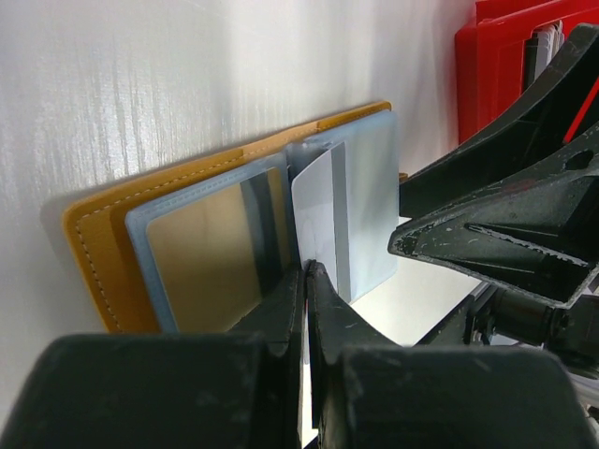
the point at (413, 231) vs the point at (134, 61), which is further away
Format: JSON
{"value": "point at (413, 231)"}
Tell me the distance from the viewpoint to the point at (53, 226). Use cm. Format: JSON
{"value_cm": 9.0}
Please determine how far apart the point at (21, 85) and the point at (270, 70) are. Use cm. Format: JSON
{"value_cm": 7.7}
